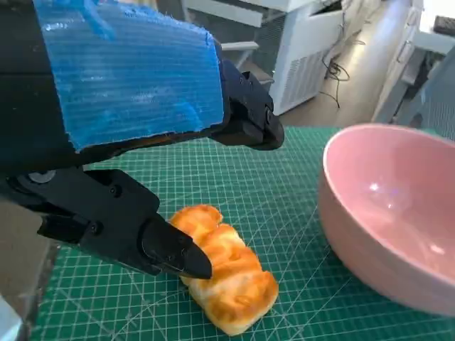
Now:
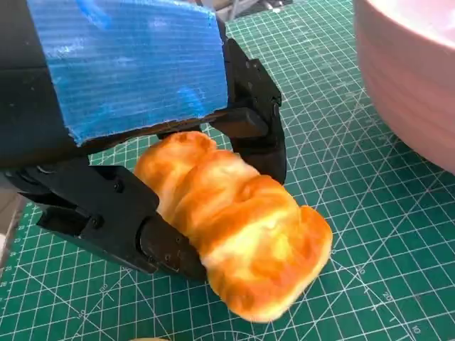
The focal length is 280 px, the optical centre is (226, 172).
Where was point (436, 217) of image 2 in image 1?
[347, 302]
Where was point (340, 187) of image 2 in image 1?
[295, 272]
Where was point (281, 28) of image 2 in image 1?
hidden
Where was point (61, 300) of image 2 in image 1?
[94, 321]
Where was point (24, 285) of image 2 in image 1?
[63, 305]
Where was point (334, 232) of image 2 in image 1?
[288, 301]
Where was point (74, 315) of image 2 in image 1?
[104, 334]
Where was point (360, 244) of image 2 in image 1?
[303, 311]
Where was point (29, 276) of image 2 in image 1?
[67, 298]
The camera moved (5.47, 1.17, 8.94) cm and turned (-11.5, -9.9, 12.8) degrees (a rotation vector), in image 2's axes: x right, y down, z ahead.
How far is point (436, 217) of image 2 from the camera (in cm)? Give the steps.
Match in image 1: (347, 302)
Lens distortion: small
Without the rotation = (347, 302) rotated by (11.5, 9.9, -12.8) degrees = (421, 213)
Parallax in x = 421 - 436 = -15 px
Pixels from centre = 421 - 226 = 195 px
Depth = (focal length * move right - pixels from centre * move ahead) / parallax = (280 * 5.47 - 195 * 8.94) / (-15) = (1531.6 - 1743.3) / (-15) = -211.7 / (-15) = 14.1 cm
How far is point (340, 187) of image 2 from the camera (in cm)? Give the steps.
Match in image 1: (295, 272)
Lens distortion: small
Without the rotation = (295, 272) rotated by (11.5, 9.9, -12.8) degrees = (360, 194)
Parallax in x = 360 - 340 = 20 px
Pixels from centre = 360 - 226 = 134 px
Depth = (focal length * move right - pixels from centre * move ahead) / parallax = (280 * 5.47 - 134 * 8.94) / 20 = (1531.6 - 1197.96) / 20 = 333.64 / 20 = 16.7 cm
